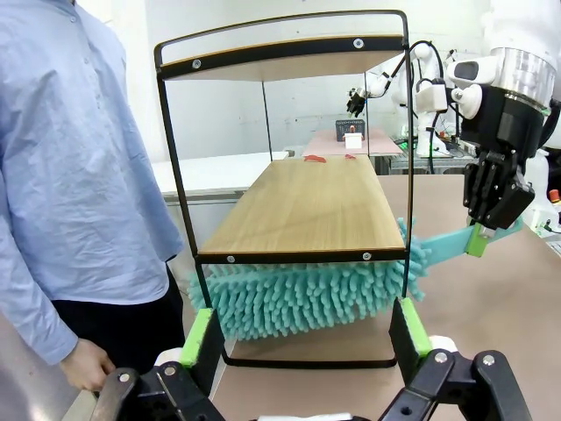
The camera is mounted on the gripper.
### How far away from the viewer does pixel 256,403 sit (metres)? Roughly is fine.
It's roughly 0.31 m from the lens.

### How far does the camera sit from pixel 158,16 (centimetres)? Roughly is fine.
That's 167 cm.

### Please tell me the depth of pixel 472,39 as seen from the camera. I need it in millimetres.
It's about 2774 mm away.

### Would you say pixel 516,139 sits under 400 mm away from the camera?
Yes

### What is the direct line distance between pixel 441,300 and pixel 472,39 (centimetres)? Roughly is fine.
It comes to 373 cm.

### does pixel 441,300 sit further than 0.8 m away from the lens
No

